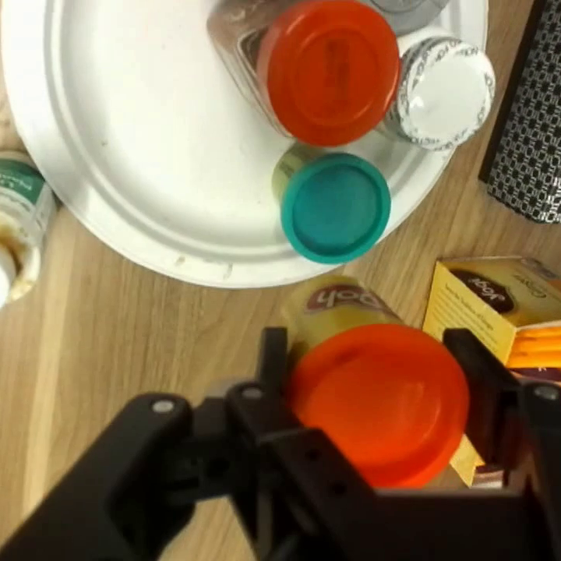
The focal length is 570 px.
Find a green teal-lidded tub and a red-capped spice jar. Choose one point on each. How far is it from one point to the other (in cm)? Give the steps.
Green teal-lidded tub: at (336, 209), depth ≈ 25.9 cm
Red-capped spice jar: at (329, 71), depth ≈ 17.4 cm
Offset in the image plane ≈ 3.3 cm
Depth offset = 25.9 - 17.4 = 8.5 cm
Total distance = √(offset in the image plane² + depth offset²) = √(3.3² + 8.5²) = 9.1 cm
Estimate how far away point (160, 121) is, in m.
0.275
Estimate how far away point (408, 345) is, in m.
0.143
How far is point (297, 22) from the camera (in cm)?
16.8
